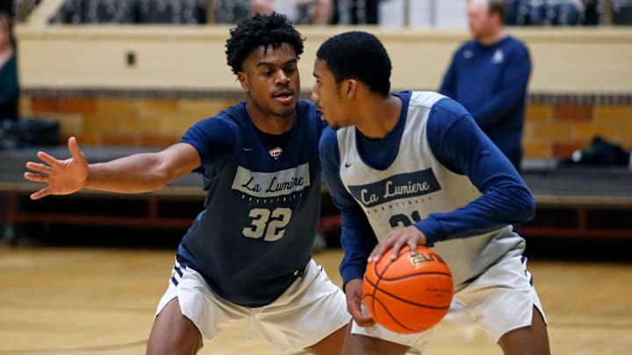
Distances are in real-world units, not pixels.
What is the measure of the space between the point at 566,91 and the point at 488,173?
12834 millimetres

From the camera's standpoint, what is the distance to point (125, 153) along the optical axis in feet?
63.7

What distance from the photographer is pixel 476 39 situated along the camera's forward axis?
14.1m

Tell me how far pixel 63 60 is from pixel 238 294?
1405 cm

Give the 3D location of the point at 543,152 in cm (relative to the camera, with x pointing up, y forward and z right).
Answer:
(23, 1937, 214)

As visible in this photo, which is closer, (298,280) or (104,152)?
(298,280)

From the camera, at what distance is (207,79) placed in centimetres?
2091

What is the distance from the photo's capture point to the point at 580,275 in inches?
642

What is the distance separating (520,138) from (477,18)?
2.79ft

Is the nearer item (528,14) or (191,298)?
(191,298)

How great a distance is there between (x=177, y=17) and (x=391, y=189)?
14842mm

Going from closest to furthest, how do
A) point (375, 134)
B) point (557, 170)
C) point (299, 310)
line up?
1. point (375, 134)
2. point (299, 310)
3. point (557, 170)

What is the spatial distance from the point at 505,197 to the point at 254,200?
1.64 meters

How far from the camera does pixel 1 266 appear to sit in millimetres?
17441

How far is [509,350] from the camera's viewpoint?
267 inches

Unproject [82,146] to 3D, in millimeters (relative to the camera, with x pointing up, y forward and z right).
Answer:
(314, 21124, -2383)

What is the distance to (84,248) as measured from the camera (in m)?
19.8

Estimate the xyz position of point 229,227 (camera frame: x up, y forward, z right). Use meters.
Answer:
(-0.19, 7.82, -0.33)

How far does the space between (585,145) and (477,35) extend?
5342mm

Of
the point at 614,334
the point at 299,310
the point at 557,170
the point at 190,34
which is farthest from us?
the point at 190,34

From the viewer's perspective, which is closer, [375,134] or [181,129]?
[375,134]

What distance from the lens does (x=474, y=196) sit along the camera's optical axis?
7.08 m

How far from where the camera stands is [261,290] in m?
7.98
